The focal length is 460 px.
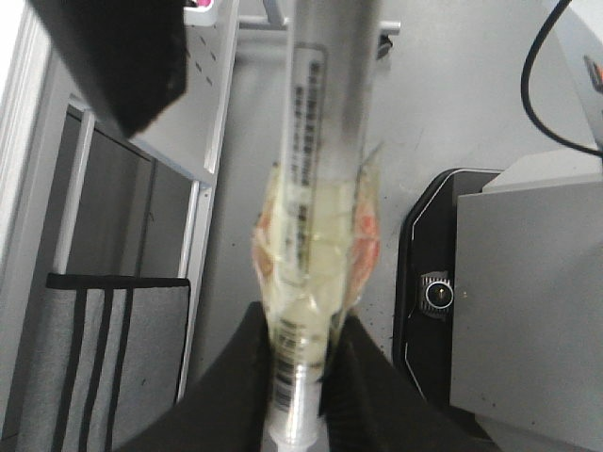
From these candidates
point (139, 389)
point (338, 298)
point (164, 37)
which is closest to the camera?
point (164, 37)

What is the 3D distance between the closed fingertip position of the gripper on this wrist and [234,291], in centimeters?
95.5

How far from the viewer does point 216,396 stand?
74 millimetres

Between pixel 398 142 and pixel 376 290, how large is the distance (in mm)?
339

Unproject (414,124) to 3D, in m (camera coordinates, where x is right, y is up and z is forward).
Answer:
(0.257, 0.189, 1.068)

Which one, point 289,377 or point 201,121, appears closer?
point 289,377

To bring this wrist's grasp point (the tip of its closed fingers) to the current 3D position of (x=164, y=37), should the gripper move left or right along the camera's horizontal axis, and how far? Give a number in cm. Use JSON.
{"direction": "left", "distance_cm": 2.0}

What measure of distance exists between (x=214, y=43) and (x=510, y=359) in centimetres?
59.7

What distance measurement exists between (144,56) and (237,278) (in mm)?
1007

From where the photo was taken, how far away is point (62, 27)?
6.2 centimetres

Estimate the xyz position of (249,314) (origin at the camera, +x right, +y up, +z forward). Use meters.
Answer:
(-0.012, -0.024, 0.105)

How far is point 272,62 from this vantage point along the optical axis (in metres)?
1.137

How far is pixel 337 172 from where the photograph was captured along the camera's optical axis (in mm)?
77

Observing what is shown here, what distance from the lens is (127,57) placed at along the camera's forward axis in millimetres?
66

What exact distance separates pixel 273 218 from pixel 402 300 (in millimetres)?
887

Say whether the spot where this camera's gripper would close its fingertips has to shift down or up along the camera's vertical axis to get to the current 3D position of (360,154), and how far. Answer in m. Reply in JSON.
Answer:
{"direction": "up", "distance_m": 0.042}

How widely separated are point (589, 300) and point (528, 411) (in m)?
0.177

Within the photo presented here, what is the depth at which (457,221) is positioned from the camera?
32.65 inches

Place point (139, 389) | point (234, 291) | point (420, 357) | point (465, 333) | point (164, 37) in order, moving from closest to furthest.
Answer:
point (164, 37) < point (139, 389) < point (465, 333) < point (420, 357) < point (234, 291)

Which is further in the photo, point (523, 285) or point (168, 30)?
point (523, 285)

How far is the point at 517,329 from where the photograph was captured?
620 mm

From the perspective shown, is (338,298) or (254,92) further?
(254,92)

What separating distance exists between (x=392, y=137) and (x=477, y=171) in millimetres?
223

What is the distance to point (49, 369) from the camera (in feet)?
1.177

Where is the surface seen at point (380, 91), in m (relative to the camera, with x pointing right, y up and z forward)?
(0.183, 0.270, 1.091)

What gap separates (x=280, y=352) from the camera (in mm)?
95

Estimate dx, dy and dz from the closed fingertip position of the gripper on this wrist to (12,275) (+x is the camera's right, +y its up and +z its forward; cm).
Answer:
(-17.0, -0.7, 16.0)
